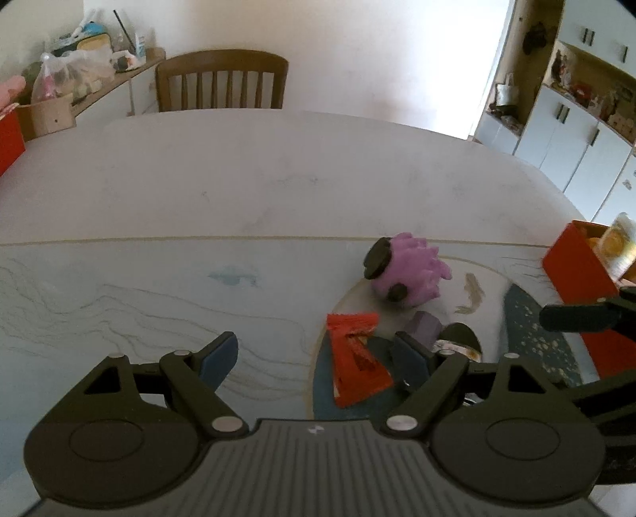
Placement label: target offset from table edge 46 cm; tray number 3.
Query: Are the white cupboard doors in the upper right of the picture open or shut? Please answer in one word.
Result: Shut
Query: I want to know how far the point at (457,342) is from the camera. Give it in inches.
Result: I'd say 6.9 in.
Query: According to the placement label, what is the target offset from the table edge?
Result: 46 cm
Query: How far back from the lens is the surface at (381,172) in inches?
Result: The surface at (381,172) sits about 13.2 in away.
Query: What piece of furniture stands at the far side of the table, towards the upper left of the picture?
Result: A wooden chair
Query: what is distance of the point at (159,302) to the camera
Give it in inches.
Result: 7.2 in from the camera.
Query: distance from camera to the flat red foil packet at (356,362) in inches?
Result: That's 6.2 in.
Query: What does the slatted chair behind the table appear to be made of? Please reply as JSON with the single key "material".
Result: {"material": "wood"}
